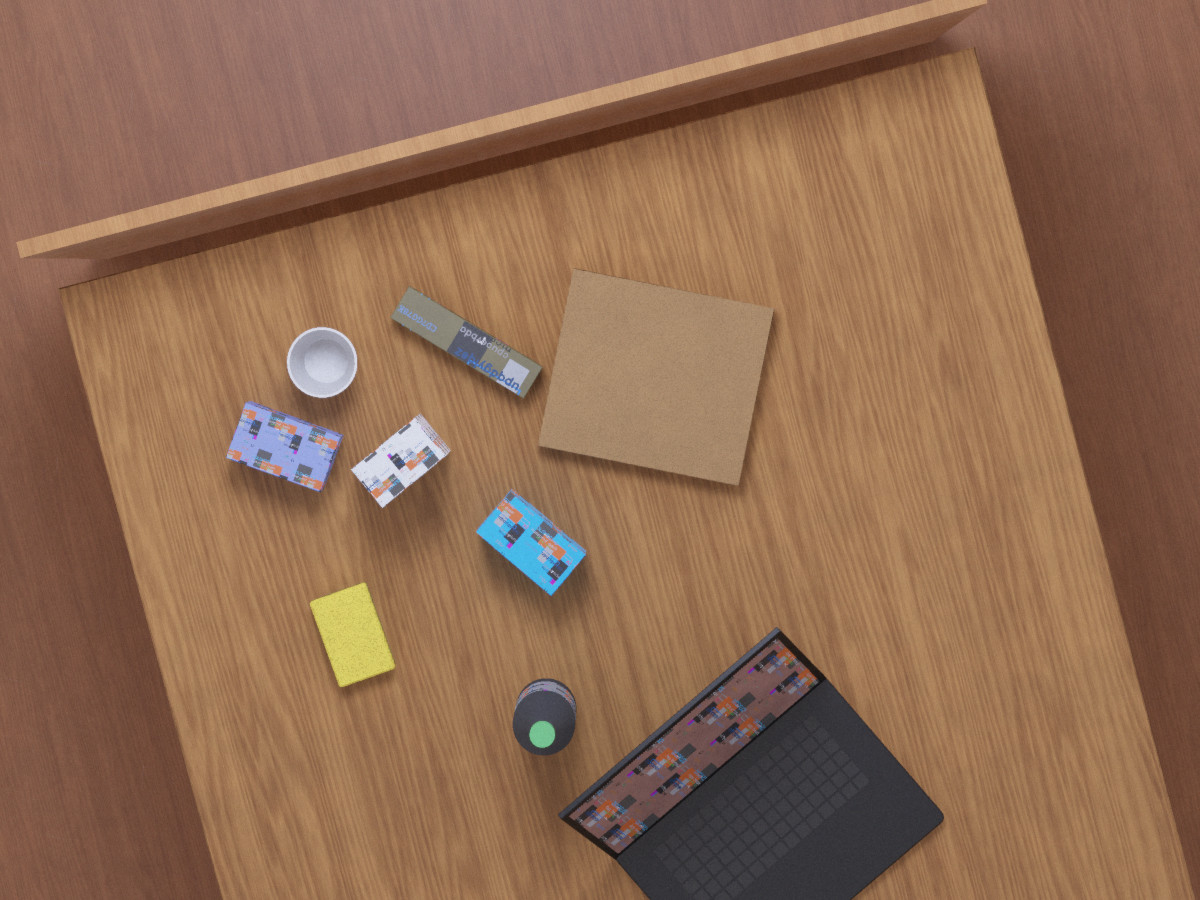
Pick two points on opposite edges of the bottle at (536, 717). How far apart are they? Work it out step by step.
True span: about 7.5 cm
Endpoints: (513, 717), (575, 717)
Span in the image = 575 - 513 = 62 px
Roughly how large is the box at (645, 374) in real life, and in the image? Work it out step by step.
True span: about 25.4 cm
Endpoints: (556, 357), (756, 397)
Span in the image = sqrt((756 - 556)^2 + (397 - 357)^2) = 204 px
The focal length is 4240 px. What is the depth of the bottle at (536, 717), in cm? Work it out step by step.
Distance = focal length * true span / span in the image = 4240 * 7.5 / 62 = 512.9 cm
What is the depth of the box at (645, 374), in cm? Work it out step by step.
Distance = focal length * true span / span in the image = 4240 * 25.4 / 204 = 527.9 cm
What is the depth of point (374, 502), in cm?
531.0
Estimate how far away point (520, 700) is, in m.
5.182
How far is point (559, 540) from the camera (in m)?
5.227
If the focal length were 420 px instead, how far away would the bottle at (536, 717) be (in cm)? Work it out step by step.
Distance = focal length * true span / span in the image = 420 * 7.5 / 62 = 50.8 cm
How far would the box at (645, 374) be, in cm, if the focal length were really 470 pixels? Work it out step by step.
Distance = focal length * true span / span in the image = 470 * 25.4 / 204 = 58.5 cm
